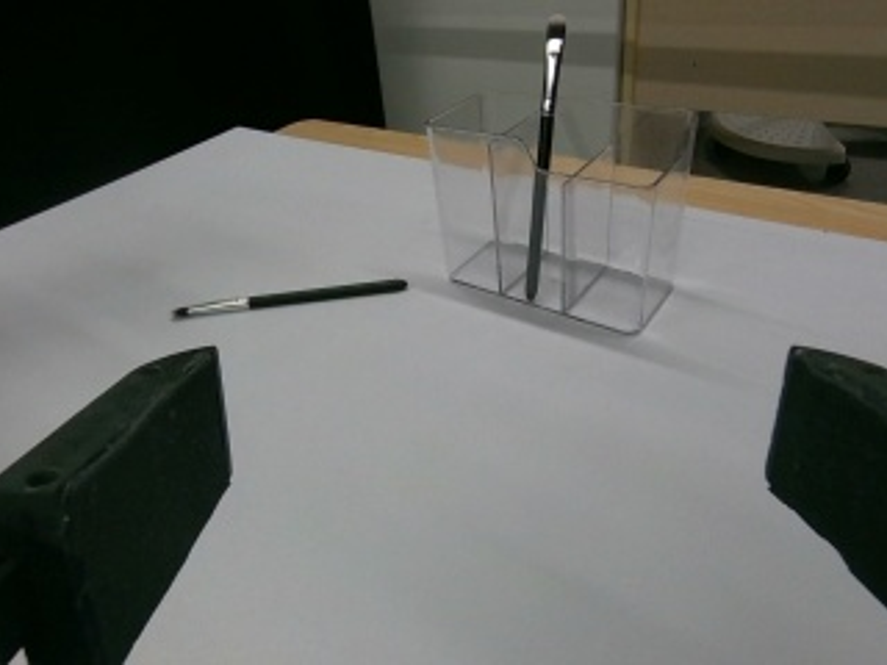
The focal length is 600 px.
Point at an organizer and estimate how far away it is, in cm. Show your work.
Location: (591, 253)
Opposite edges: (439, 197), (679, 223)
Size in the image = sqrt((679 - 439)^2 + (223 - 197)^2) = 241 px
Real size: about 13.0 cm
Depth = focal length * real size / size in the image = 600 * 13.0 / 241 = 32.4 cm
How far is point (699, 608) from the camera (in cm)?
20.3
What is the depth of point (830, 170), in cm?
171.7
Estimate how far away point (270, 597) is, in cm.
22.5
